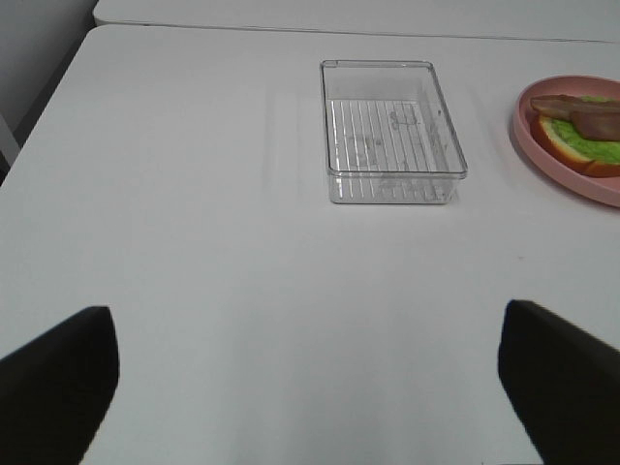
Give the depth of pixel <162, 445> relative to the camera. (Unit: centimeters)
32.5 cm.
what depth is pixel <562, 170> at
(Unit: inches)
19.3 in.
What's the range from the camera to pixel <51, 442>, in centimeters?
9.2 cm.
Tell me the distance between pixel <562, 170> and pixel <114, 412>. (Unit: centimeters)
45.9 cm.
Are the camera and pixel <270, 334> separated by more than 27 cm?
Yes.
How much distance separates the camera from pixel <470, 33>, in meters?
0.706 m.
